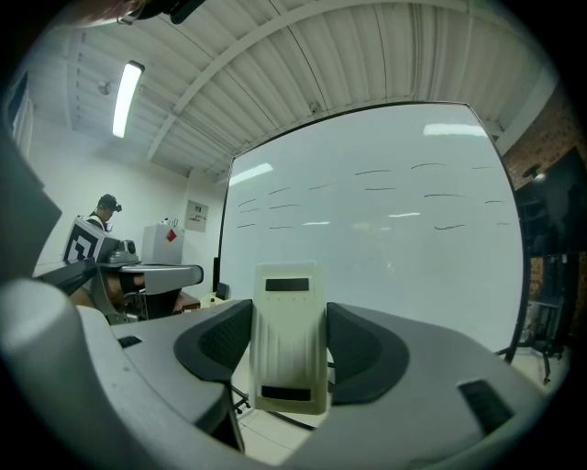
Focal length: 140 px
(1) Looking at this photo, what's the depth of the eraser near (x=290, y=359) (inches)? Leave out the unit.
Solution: 2.7
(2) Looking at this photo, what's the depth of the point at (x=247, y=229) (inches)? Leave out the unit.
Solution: 22.1
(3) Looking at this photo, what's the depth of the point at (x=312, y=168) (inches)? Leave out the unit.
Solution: 18.2
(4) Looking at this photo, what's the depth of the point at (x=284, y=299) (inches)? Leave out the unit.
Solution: 3.5
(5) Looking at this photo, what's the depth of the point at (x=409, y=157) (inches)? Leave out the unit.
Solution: 12.3
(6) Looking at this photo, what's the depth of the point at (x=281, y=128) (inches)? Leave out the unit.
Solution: 62.0
